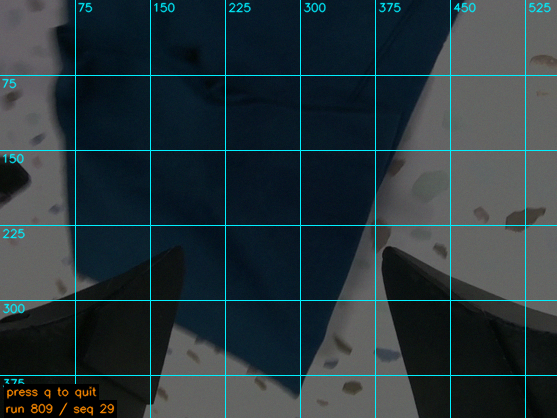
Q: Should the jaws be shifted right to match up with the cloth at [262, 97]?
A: No.
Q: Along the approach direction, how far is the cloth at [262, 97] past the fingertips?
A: 8.1 cm along the approach axis.
